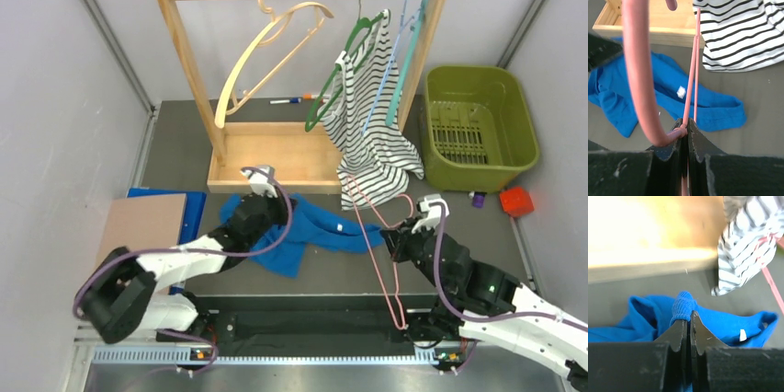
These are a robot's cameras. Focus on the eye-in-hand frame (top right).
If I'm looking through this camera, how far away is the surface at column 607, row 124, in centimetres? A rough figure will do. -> 42 centimetres
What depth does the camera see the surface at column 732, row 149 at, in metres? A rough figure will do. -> 0.29 metres
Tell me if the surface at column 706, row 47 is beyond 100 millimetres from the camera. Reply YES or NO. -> YES
